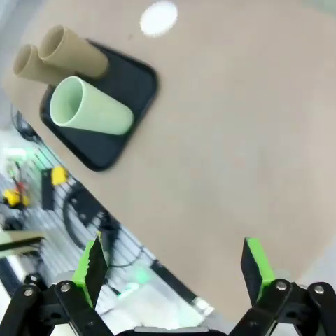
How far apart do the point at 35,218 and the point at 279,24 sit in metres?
0.979

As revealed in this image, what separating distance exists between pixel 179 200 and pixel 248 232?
0.459 feet

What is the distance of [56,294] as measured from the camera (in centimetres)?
8.6

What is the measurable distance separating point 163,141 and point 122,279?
43.4 centimetres

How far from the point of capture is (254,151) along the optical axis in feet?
1.369

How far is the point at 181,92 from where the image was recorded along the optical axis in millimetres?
485

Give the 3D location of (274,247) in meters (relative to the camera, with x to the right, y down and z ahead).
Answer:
(0.181, 0.134, 0.392)

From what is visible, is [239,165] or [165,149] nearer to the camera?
[239,165]

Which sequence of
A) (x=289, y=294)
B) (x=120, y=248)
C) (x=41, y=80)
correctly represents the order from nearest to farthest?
(x=289, y=294) < (x=41, y=80) < (x=120, y=248)

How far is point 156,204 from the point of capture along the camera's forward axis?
19.36 inches

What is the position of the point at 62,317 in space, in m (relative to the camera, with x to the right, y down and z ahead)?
(-0.044, 0.061, 0.086)

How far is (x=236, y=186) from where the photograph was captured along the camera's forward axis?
42.7 centimetres

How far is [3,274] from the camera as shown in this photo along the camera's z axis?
2.833 feet

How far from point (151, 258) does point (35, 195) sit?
0.533m

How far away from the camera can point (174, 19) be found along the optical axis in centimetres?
50.5

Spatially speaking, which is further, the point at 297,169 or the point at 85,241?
the point at 85,241

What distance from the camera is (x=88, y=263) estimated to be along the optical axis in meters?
0.110
